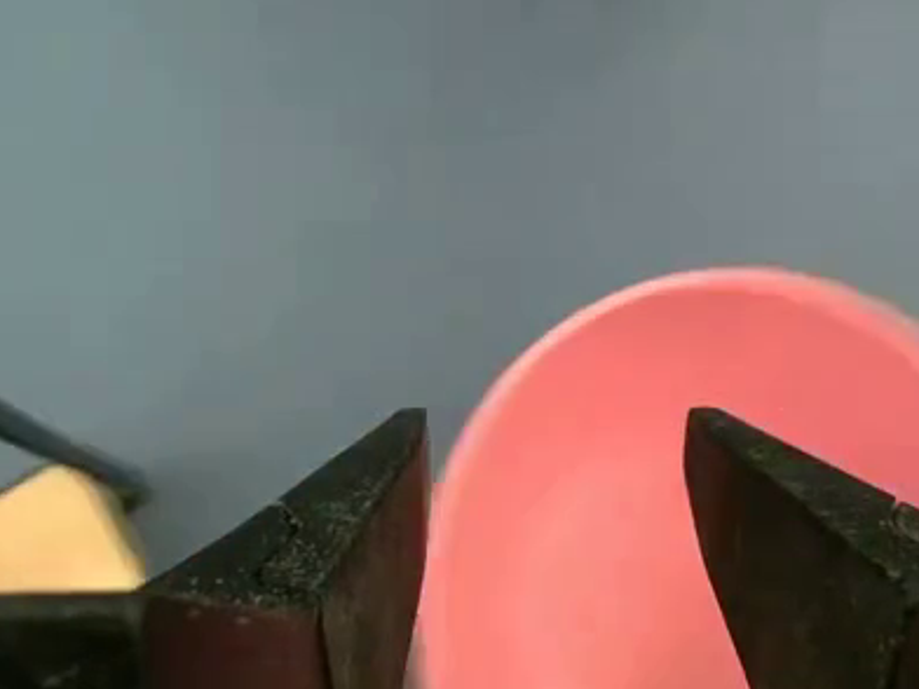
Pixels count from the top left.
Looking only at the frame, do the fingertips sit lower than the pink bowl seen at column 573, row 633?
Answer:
no
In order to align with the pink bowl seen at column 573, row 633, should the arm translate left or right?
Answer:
right
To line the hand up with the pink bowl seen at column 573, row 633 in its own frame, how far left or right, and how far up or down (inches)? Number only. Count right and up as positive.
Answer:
[0.6, -4.5]
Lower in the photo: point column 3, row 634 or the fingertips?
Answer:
point column 3, row 634
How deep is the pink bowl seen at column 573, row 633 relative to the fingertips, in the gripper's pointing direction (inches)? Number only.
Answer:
3.4
